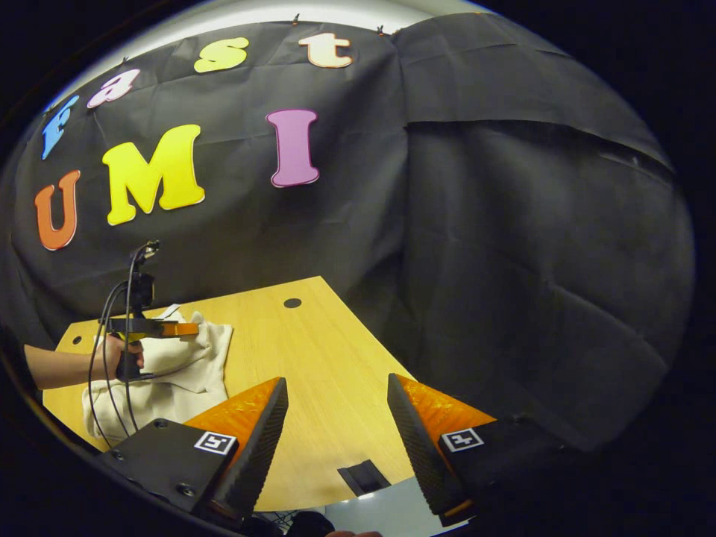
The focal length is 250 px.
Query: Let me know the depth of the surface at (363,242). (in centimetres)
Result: 85.7 centimetres
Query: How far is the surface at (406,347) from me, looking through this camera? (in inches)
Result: 37.1 inches
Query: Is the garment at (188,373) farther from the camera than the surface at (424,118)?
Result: no
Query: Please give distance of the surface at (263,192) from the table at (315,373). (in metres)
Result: 0.590 metres
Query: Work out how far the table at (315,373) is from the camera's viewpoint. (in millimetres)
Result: 416 millimetres
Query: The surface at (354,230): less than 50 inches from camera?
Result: yes
